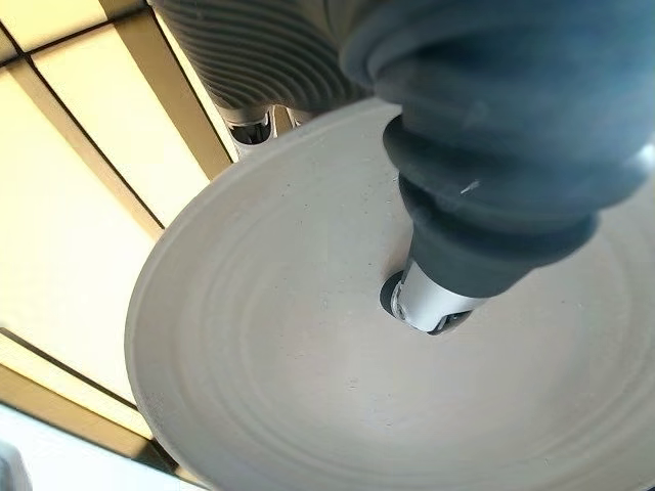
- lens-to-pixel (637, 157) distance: 2.7 centimeters
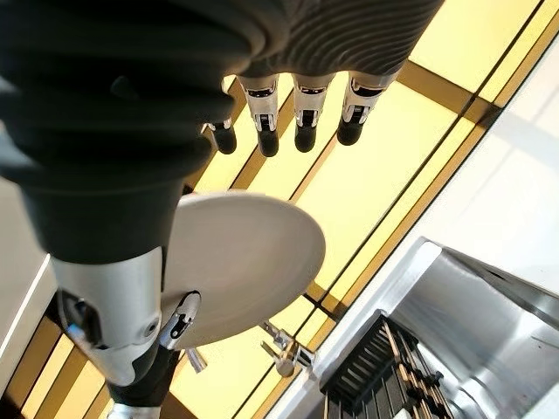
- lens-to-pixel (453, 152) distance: 63.2 centimeters
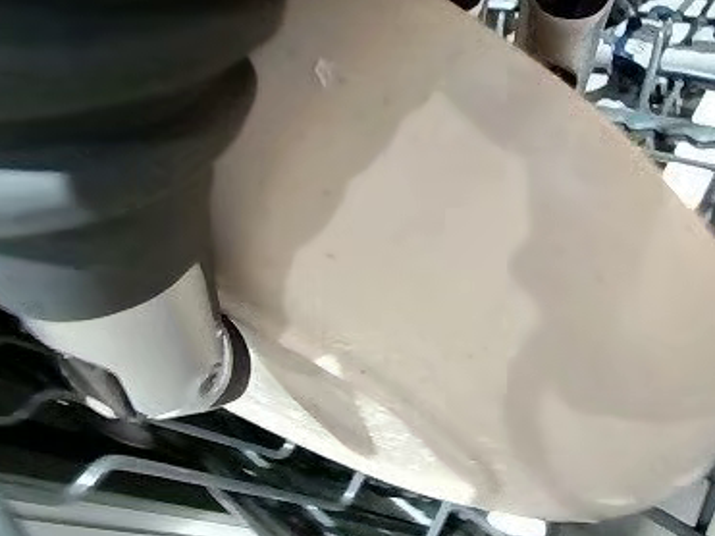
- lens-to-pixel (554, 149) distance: 8.2 centimeters
